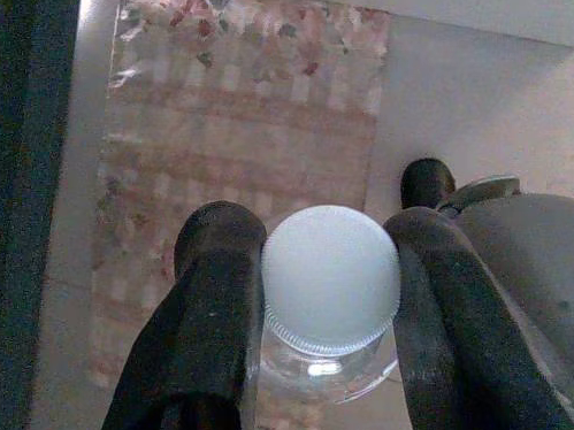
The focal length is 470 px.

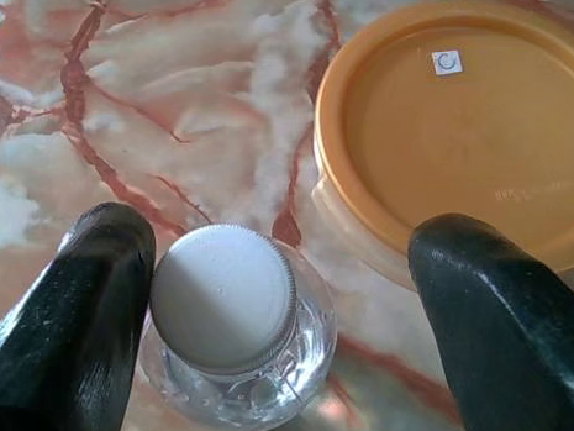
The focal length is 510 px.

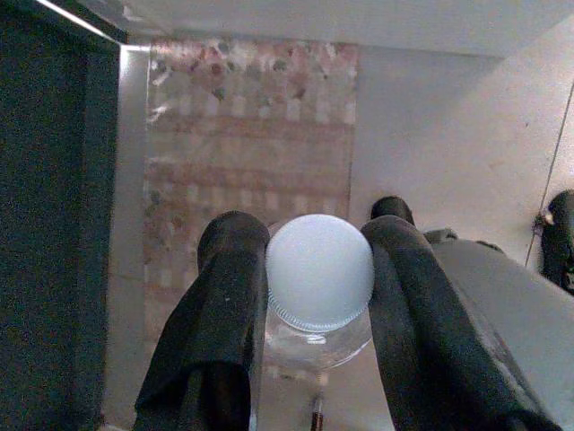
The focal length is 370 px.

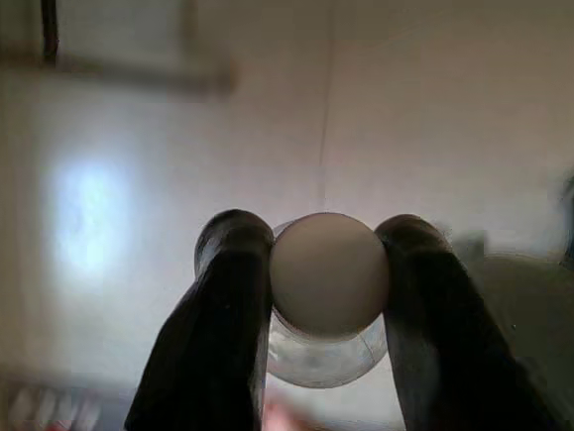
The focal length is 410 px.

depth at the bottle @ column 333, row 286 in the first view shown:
87 mm
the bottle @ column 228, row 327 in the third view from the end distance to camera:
90 mm
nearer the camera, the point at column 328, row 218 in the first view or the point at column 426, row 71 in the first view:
the point at column 328, row 218 in the first view
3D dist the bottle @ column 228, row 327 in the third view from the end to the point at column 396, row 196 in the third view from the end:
116 mm
